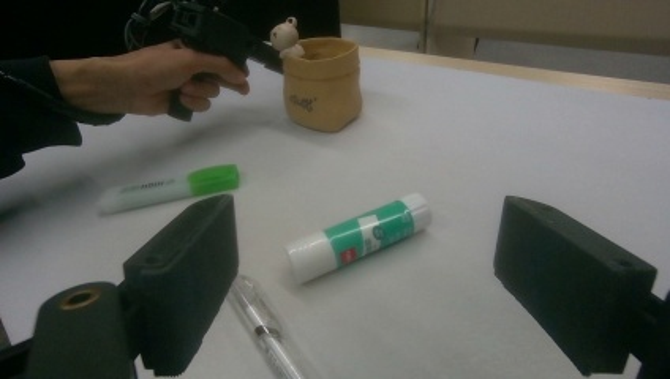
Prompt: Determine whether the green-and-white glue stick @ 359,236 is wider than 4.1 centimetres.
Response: no

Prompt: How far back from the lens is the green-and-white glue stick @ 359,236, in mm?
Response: About 212 millimetres.

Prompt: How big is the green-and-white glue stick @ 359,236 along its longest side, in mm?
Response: Probably 94 millimetres.

